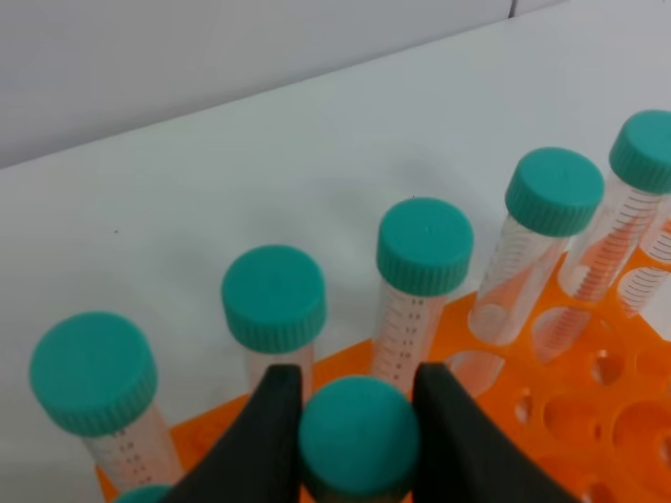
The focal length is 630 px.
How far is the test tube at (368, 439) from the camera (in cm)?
10.5
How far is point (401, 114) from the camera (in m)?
0.369
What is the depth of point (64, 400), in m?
0.109
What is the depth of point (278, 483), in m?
0.091
